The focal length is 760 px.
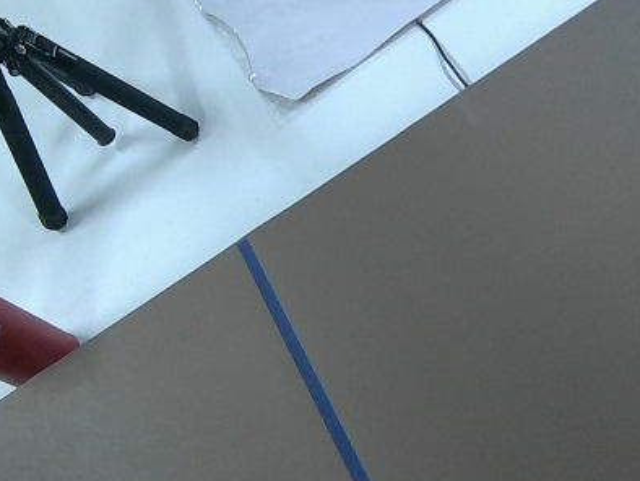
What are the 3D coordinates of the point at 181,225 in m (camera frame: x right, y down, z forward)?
(-0.142, -0.016, 0.791)

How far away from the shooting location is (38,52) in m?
0.72

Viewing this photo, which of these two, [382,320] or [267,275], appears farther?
[267,275]

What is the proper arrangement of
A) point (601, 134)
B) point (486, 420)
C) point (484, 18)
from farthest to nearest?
point (484, 18)
point (601, 134)
point (486, 420)

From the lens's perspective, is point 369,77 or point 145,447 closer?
point 145,447

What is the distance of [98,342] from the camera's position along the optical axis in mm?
637

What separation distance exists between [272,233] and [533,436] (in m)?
0.26

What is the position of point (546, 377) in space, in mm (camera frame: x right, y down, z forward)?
(148, 90, 488)

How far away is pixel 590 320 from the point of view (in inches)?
19.40

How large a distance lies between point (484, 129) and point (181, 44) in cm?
46.1

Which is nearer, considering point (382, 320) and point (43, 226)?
point (382, 320)

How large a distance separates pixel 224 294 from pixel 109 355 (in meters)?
0.11

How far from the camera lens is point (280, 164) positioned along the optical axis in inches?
30.68

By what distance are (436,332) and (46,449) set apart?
31.8 centimetres

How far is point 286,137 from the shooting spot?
2.600 feet

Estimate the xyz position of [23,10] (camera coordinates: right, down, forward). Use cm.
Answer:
(-39.8, -31.1, 104.5)

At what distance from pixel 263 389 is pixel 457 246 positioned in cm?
17.6

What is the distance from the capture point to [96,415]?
0.61 m

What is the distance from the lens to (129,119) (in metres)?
0.88

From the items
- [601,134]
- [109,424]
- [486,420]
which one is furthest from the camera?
[109,424]

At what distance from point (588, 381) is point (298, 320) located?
0.21 metres

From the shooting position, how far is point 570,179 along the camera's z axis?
54.1cm

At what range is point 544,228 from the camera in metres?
0.53
